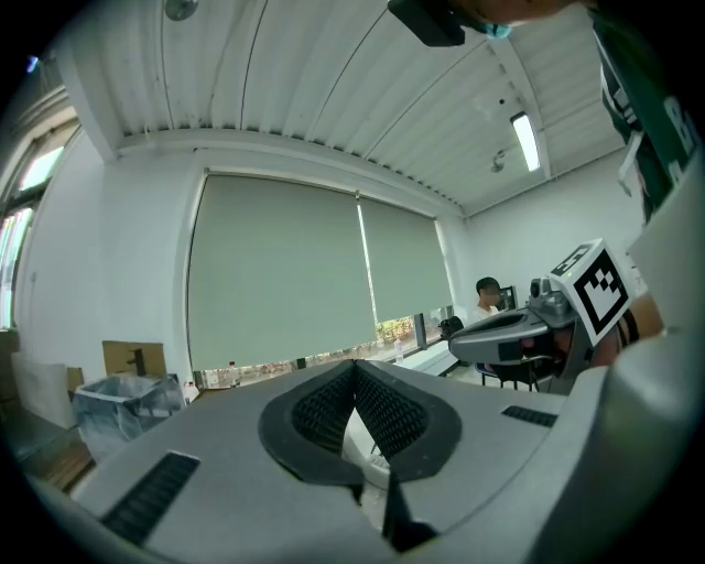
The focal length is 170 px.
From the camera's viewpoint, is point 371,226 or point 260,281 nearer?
point 260,281

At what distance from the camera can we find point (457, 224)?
3.390 m

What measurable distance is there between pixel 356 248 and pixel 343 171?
105.2 centimetres

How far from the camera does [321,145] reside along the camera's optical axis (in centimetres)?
172.5

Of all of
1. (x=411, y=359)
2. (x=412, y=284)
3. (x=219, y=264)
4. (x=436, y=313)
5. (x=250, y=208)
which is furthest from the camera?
(x=436, y=313)

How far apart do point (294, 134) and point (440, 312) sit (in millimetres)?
3621

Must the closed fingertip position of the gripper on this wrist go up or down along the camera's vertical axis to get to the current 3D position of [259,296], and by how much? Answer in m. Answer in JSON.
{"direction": "down", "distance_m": 0.101}

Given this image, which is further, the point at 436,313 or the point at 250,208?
the point at 436,313

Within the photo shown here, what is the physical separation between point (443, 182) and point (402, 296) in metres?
2.313

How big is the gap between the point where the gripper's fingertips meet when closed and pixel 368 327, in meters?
1.856

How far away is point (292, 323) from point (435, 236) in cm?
302.5

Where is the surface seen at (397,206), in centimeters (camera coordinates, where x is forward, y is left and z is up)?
(267.1, -73.4, 125.9)

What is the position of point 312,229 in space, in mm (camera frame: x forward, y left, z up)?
(1805, 471, 568)

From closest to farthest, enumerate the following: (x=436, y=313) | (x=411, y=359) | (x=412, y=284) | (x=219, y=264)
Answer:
1. (x=219, y=264)
2. (x=411, y=359)
3. (x=412, y=284)
4. (x=436, y=313)

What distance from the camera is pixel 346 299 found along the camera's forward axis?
183.4 cm

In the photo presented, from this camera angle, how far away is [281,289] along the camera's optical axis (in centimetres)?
151.6

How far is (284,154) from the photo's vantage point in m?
1.559

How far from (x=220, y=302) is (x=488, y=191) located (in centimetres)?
490.9

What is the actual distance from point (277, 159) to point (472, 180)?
332.7 cm

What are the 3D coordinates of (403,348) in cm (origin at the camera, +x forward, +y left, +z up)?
(233.9, -74.2, -103.1)

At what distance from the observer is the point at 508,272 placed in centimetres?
289.0

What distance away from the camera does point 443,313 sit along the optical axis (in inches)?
119.47

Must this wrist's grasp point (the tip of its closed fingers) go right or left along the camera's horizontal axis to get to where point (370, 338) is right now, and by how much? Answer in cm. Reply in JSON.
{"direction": "right", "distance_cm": 18.4}

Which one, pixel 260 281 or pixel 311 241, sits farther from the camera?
pixel 311 241

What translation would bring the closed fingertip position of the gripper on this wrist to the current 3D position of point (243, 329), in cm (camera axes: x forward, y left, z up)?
(116.7, 97.3, -38.6)

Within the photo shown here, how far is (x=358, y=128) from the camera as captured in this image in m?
1.550

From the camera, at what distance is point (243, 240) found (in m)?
1.422
